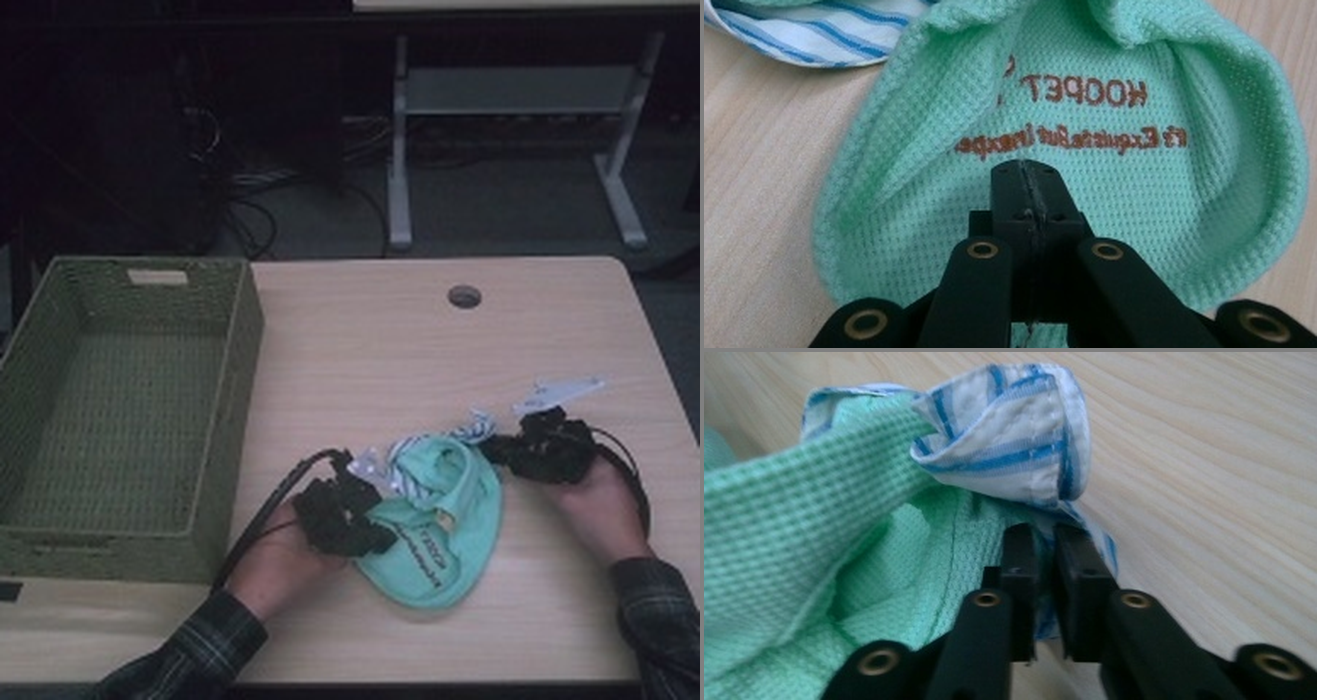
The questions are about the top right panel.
excess range of the surface at column 869, row 32 relative to the surface at column 1052, row 228: 41 millimetres
the green fabric at column 1156, row 211 observed depth: 105 millimetres
camera-to-surface at column 1138, row 239 distance: 102 millimetres
farthest of the surface at column 1236, row 218 and the surface at column 856, row 171: the surface at column 1236, row 218
the surface at column 1057, row 267 distance to camera: 77 millimetres
distance camera to the surface at column 1044, row 239: 76 millimetres
direct distance the green fabric at column 1156, row 211–the surface at column 1138, row 239: 10 millimetres
